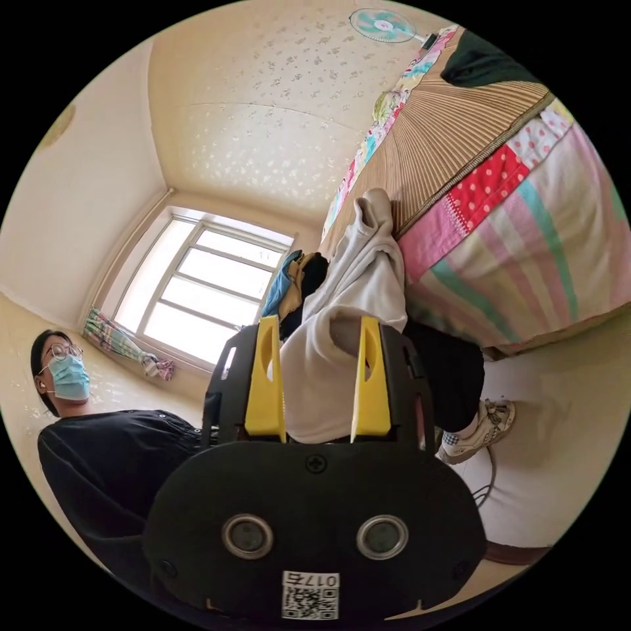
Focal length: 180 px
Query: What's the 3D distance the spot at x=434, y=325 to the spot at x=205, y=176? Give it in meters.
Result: Approximately 2.887 meters
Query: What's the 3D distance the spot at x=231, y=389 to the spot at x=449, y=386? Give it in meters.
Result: Approximately 0.423 meters
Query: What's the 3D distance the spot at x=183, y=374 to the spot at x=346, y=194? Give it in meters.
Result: Approximately 2.088 meters
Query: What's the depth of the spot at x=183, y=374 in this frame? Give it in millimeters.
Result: Approximately 1487 millimeters
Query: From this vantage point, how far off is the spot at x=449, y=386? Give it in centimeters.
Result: Approximately 31.8 centimeters
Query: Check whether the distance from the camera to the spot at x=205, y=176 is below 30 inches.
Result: No
